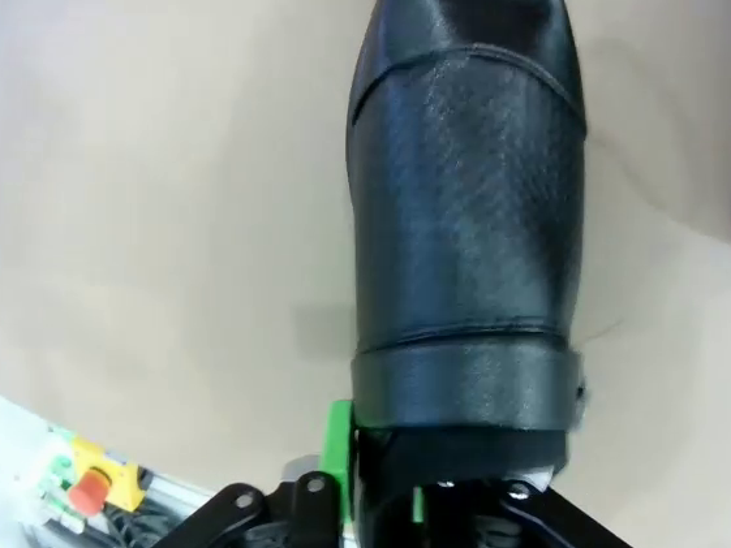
From the look of it, the shoe at pixel column 468, row 195 is 11.2 centimeters from the camera.
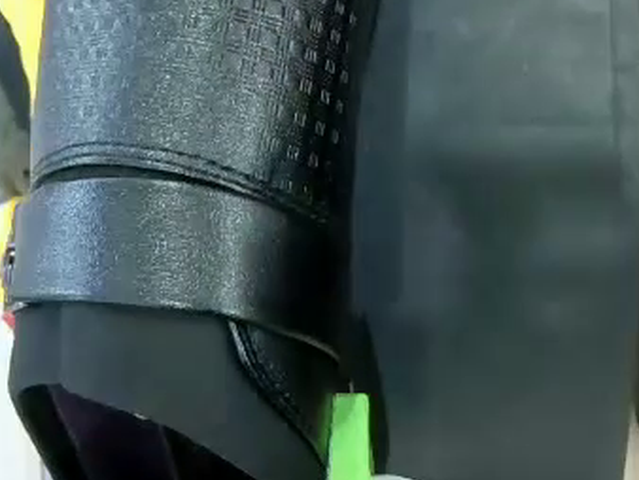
From the look of it, the held shoe at pixel column 193, row 70 is 12.0 centimeters from the camera.
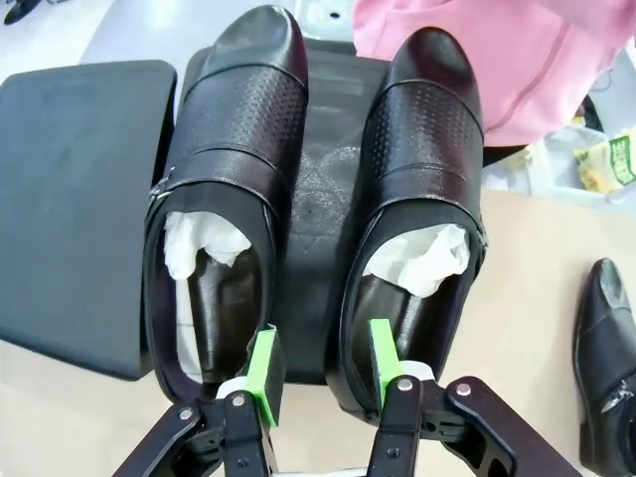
From the look of it, the stand at pixel column 80, row 199 is 24.1 centimeters from the camera.
